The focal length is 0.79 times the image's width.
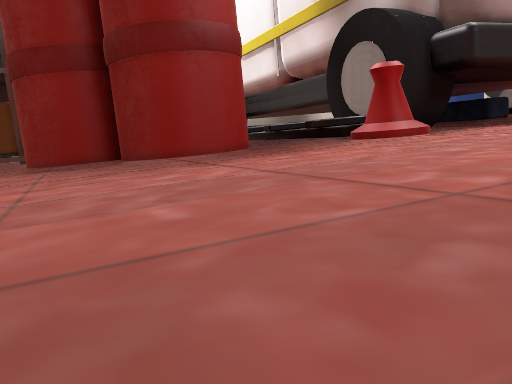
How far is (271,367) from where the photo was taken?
0.446 ft

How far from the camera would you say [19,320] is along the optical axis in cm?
19.3

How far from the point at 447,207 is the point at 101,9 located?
1.701m

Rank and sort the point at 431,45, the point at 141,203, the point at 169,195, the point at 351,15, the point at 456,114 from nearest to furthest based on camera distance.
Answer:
the point at 141,203
the point at 169,195
the point at 431,45
the point at 351,15
the point at 456,114

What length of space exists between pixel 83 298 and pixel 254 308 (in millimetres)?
95

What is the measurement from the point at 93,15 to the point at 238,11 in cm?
245.6

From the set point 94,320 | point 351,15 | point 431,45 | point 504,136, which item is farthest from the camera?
point 351,15

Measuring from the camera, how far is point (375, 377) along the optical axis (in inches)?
4.95

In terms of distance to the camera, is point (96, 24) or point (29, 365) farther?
point (96, 24)

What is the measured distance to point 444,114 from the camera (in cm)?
275.3

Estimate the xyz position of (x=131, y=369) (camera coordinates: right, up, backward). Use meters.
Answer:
(-0.044, -0.062, -0.143)

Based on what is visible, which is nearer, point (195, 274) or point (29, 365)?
point (29, 365)

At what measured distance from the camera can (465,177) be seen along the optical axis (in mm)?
483

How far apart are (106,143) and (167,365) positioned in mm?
1834

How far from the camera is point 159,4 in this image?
1.503 m

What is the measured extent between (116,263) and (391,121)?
4.991 ft

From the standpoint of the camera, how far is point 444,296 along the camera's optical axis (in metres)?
0.176

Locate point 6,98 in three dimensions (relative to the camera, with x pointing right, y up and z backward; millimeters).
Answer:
(-1776, 666, -2885)

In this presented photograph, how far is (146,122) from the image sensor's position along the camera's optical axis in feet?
5.197

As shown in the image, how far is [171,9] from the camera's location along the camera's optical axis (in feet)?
4.951

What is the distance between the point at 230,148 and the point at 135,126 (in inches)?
15.27

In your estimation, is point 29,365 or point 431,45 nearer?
point 29,365

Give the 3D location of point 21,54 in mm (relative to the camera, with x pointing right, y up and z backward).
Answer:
(-1003, 588, -1733)
